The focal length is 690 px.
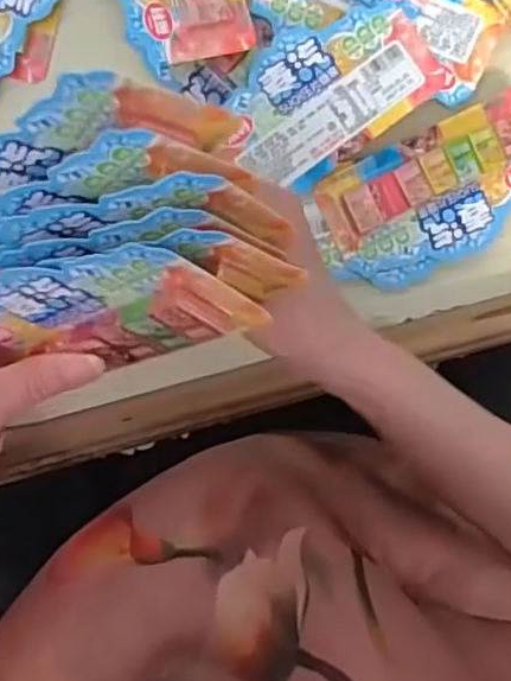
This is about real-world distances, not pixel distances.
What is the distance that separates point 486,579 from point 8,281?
245 mm

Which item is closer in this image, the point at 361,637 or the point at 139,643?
the point at 361,637

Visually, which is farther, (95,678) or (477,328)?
(477,328)

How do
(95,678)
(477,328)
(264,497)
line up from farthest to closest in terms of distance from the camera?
(477,328)
(264,497)
(95,678)

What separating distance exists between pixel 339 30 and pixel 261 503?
0.867 feet

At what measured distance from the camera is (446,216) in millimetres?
418

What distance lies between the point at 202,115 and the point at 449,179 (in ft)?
0.718

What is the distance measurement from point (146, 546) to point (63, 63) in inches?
10.47

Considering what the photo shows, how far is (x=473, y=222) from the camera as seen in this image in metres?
0.420

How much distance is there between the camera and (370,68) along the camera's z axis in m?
0.388

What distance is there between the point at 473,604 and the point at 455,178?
0.226 metres

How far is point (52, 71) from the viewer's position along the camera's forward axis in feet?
1.256

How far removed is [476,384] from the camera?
64.9 cm

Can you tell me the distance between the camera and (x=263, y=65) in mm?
381

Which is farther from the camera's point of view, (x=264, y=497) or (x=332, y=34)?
(x=332, y=34)

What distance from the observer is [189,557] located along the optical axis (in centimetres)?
29.9

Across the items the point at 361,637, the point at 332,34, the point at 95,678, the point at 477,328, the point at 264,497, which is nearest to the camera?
the point at 361,637

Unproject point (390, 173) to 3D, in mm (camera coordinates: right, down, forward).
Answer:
(80, -100, 401)

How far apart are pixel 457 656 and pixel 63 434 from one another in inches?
9.90

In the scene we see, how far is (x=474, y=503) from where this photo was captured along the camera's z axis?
35.8 cm

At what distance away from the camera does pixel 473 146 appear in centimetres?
40.5

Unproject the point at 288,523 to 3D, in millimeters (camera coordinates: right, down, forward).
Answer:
(12, 67, 278)

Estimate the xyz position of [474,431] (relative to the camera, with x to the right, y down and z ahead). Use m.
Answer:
(0.106, 0.041, 0.349)
